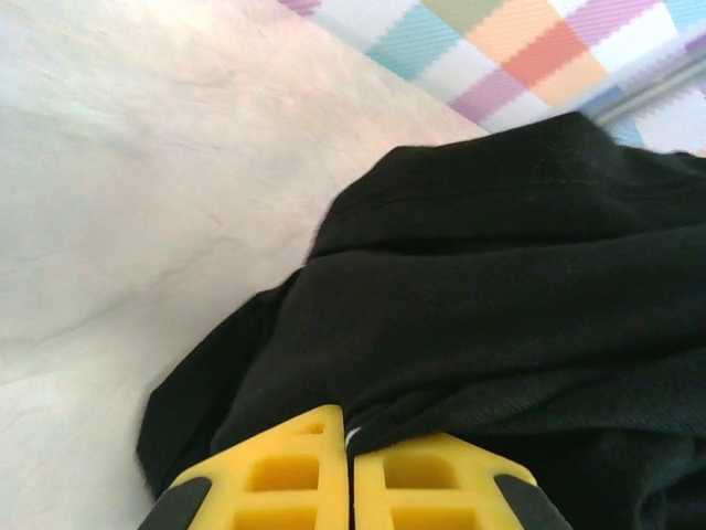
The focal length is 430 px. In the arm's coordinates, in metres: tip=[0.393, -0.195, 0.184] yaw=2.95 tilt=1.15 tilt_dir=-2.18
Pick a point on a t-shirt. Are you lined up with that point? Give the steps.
T-shirt: pixel (496, 298)
Where the gripper would land, going straight down: (350, 430)
Error right in the image ≈ 0.008 m
Error up in the image ≈ 0.022 m
Image right, in the arm's axes = (cos(yaw), sin(yaw)) = (cos(2.95), sin(2.95)) = (-0.982, 0.190)
Image up, in the arm's axes = (-sin(yaw), cos(yaw)) = (-0.190, -0.982)
Move = error right × image right + error up × image up = 0.008 × (-0.982, 0.190) + 0.022 × (-0.190, -0.982) = (-0.012, -0.020) m
Goal = tip + move = (0.393, -0.195) + (-0.012, -0.020) = (0.381, -0.215) m
Distance to move = √((-0.012)² + (-0.020)²) = 0.023 m
Lined up (within 0.02 m)? 0.023 ≥ 0.02, so no
